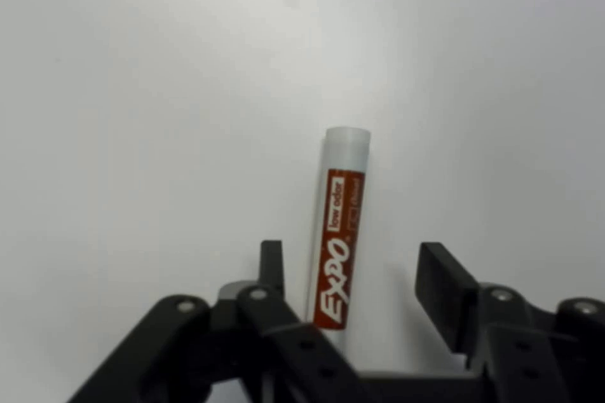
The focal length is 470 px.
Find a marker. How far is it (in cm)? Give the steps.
Pixel: (344, 166)
Edges: (314, 235), (356, 240)
Apparent size = √((356 - 314)² + (240 - 235)²) = 42 px
Physical size ≈ 1.6 cm
Depth = focal length × physical size / apparent size = 470 × 1.6 / 42 = 17.9 cm
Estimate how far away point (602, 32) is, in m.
0.192
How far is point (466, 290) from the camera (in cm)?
13.0
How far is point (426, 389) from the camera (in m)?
0.092
